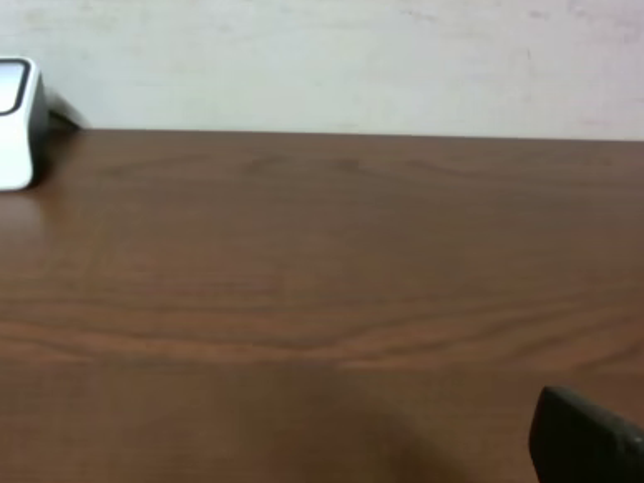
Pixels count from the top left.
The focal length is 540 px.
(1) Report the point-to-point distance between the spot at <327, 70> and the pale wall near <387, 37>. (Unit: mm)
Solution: 66 mm
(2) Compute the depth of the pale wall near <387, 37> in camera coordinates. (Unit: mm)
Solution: 552 mm
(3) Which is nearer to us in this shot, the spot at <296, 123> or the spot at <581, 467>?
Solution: the spot at <581, 467>
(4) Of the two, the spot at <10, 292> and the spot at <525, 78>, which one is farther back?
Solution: the spot at <525, 78>
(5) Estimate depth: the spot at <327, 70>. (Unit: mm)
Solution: 561 mm
